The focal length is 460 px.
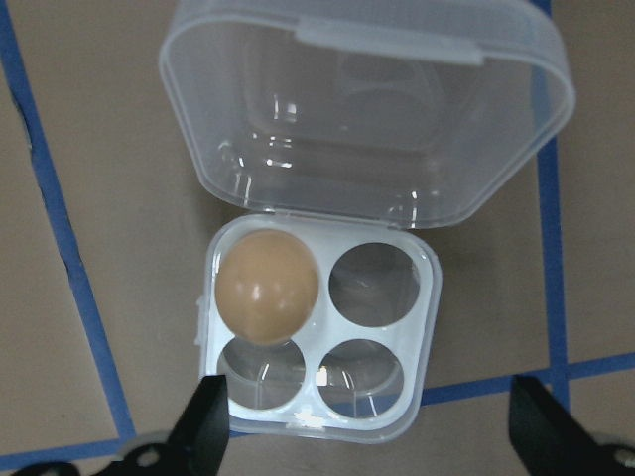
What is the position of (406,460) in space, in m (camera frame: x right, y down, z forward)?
(0.048, 0.127, 0.262)

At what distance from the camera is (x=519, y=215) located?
0.230 metres

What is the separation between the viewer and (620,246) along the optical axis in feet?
0.768

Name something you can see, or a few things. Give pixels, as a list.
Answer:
- clear four-cup egg carton (322, 332)

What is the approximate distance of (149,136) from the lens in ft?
0.715

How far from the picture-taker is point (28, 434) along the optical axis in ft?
0.835

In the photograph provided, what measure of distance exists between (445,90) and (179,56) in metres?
0.124

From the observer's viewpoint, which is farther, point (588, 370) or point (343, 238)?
point (588, 370)

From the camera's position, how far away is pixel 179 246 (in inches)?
9.09

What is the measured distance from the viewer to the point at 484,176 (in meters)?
0.224

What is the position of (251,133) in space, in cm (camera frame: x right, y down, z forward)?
(-3.3, -5.0, 21.7)

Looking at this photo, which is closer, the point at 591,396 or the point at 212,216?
the point at 212,216

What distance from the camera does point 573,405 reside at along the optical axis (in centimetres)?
25.6

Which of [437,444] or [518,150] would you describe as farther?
[437,444]

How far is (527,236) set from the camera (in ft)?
0.762

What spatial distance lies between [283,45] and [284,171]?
57 mm

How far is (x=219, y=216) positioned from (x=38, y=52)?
110mm

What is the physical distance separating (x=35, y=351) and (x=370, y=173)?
19.9cm
